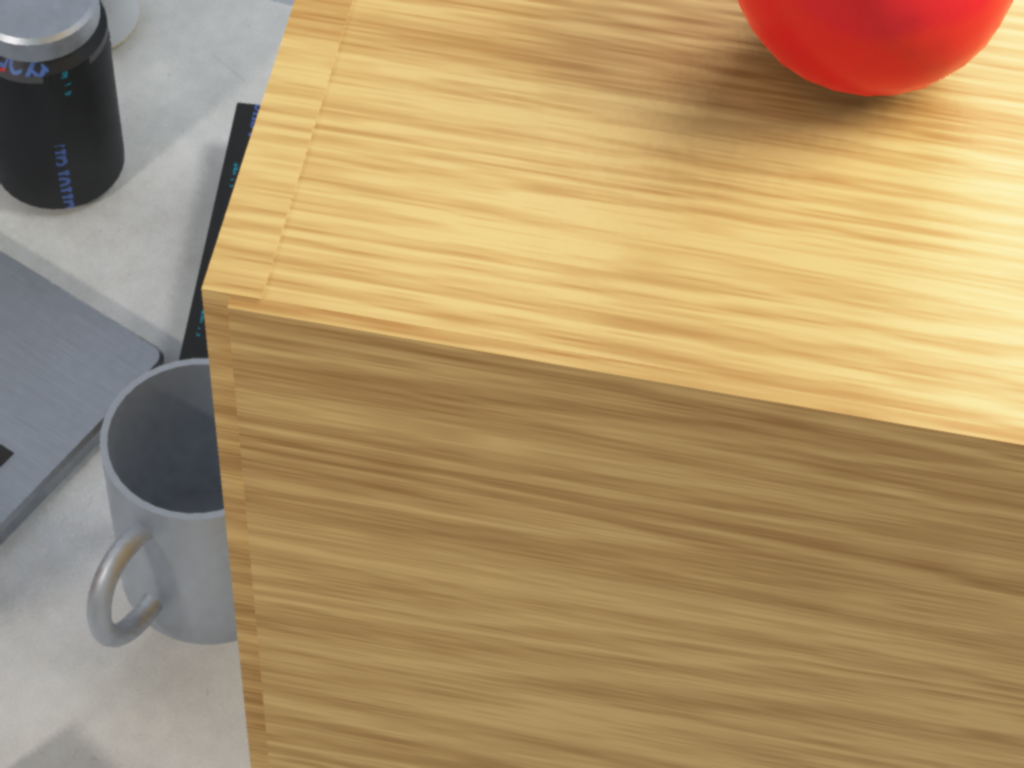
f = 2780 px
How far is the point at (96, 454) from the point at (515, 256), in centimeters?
64.3
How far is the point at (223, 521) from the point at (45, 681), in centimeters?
12.6
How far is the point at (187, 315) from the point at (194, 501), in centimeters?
10.5
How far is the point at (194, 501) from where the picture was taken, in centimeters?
122.8
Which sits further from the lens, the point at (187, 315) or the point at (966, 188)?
point at (187, 315)
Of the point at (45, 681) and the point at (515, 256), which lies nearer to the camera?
point at (515, 256)
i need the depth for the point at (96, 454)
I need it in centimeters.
124.5
